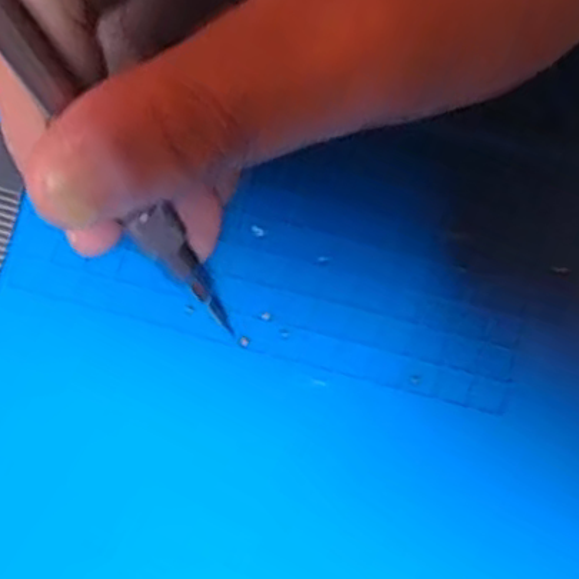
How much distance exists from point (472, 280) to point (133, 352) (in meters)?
0.080

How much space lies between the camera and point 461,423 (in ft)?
0.608

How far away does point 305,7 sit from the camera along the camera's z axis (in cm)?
13.2

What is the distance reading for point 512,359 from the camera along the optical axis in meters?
0.188

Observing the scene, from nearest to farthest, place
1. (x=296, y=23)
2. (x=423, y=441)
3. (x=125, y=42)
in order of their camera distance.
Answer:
(x=296, y=23)
(x=125, y=42)
(x=423, y=441)

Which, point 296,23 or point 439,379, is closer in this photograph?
point 296,23

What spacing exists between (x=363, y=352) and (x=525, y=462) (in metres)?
0.044

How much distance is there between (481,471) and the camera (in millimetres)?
183

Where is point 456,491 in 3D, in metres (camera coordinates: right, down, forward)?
(0.038, 0.046, 0.183)

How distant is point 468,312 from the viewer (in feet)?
0.629

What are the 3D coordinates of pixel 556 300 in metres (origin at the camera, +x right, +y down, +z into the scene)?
(0.062, 0.003, 0.192)

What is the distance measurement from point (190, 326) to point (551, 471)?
88 mm

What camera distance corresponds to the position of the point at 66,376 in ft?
0.621

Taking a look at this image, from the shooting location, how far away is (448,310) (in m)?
0.192

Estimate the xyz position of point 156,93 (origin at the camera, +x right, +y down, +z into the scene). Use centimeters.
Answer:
(-2.1, -3.1, 13.6)

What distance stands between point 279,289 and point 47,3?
0.257 feet

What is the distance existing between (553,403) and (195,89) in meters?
0.107

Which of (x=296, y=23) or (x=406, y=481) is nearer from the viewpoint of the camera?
(x=296, y=23)

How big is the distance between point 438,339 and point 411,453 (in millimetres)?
27

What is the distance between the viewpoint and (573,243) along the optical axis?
7.73 inches

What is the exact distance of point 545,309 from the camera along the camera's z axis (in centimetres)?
19.1

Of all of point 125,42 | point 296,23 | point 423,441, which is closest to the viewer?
point 296,23
